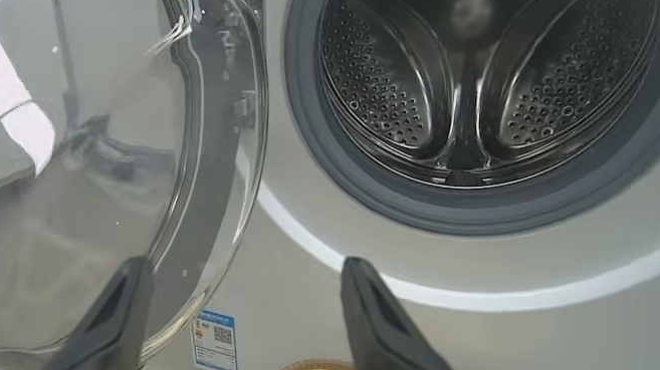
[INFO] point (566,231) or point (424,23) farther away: point (424,23)
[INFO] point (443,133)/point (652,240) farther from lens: point (443,133)
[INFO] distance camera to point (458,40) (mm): 739
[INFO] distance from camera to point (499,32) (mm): 727
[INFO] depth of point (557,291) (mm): 501
